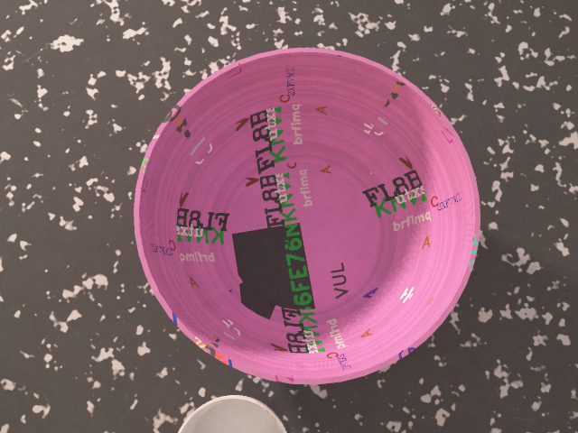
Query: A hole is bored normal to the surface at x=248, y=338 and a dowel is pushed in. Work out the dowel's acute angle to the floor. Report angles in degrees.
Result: around 28 deg
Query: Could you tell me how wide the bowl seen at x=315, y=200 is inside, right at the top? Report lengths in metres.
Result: around 0.17 m
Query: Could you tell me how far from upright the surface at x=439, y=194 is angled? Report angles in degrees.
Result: around 21 deg
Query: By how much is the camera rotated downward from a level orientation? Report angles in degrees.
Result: around 77 deg
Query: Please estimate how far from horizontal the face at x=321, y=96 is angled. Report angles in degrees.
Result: around 66 deg
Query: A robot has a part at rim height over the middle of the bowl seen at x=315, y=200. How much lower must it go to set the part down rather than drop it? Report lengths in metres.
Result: around 0.08 m
